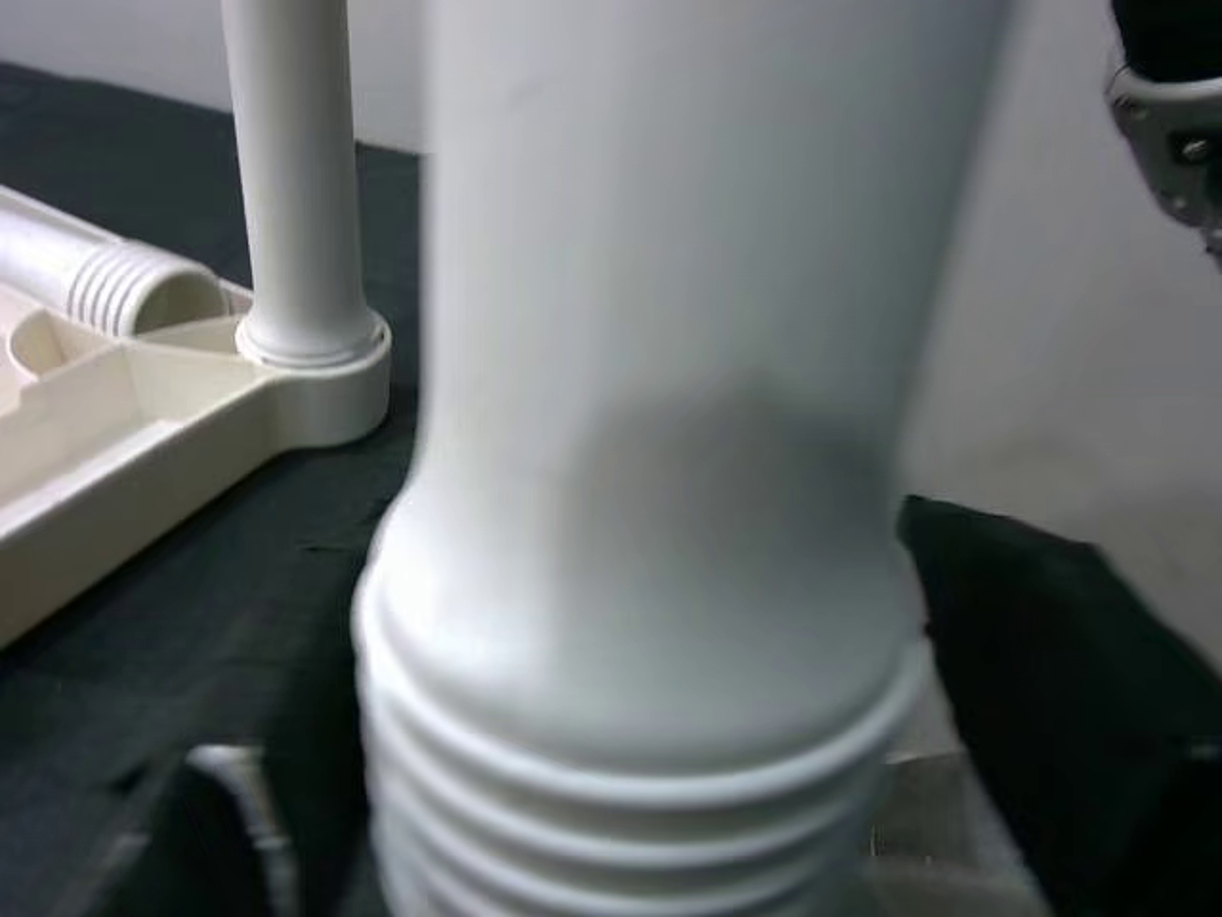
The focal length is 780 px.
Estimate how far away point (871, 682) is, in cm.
6.4
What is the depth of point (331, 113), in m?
0.25
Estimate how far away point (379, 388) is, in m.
0.30
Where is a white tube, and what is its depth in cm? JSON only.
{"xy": [642, 650], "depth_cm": 5.6}
